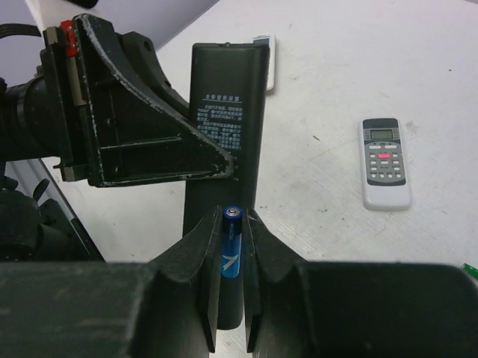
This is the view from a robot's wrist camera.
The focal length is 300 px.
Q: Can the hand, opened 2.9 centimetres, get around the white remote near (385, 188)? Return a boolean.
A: False
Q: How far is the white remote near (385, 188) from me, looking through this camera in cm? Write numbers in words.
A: Thirty-six centimetres.
